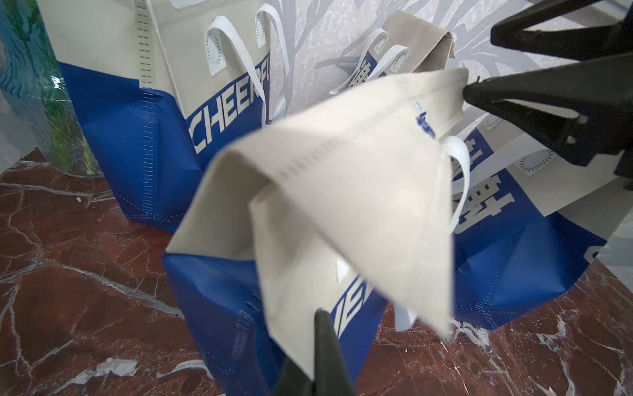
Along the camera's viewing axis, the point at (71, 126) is 26.9 centimetres out.
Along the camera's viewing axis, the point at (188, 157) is 19.7 centimetres out.
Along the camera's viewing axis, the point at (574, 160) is 13.6 centimetres out.
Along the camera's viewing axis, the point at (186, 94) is 16.3 centimetres out.
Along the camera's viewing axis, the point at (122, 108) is 18.9 centimetres out.
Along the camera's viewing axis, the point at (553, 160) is 19.8 centimetres out.
